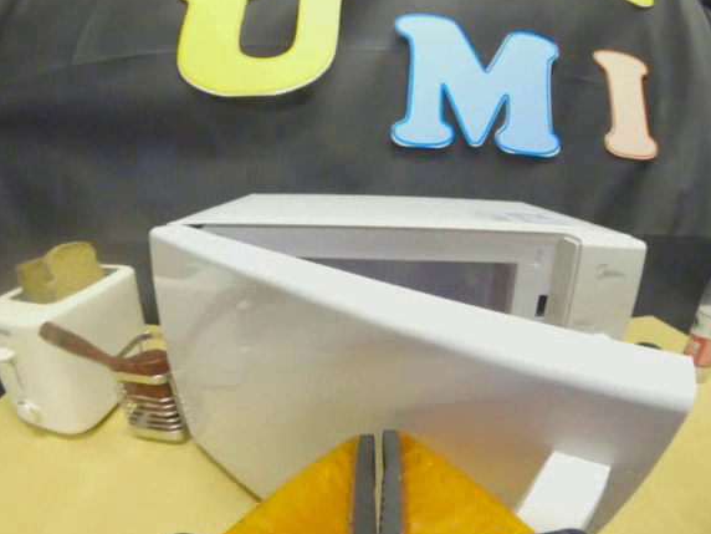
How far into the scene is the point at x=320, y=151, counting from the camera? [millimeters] 690 millimeters or so.
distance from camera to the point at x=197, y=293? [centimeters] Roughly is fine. The point at x=197, y=293 sits about 25 centimeters away.
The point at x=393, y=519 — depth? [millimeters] 85 millimeters from the camera.
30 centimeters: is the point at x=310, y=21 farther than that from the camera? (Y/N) Y
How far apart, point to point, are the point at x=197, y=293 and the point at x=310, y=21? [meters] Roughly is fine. About 0.66 meters.
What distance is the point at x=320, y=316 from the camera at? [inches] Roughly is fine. Somewhere near 7 inches.
